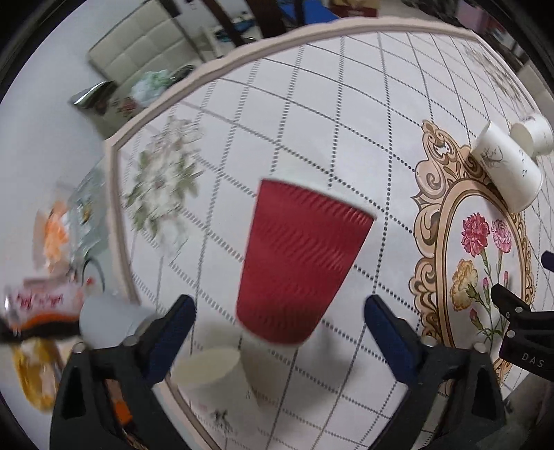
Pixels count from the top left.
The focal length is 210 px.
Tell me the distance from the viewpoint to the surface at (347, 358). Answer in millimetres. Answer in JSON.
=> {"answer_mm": 182}
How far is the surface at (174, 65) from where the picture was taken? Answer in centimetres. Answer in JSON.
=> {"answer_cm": 66.9}
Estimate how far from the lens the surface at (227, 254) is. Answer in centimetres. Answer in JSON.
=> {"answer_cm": 21.8}
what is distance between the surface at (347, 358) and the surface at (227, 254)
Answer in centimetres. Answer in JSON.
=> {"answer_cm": 16.6}
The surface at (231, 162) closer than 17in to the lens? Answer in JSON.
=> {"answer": true}
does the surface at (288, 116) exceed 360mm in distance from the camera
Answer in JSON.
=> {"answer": false}
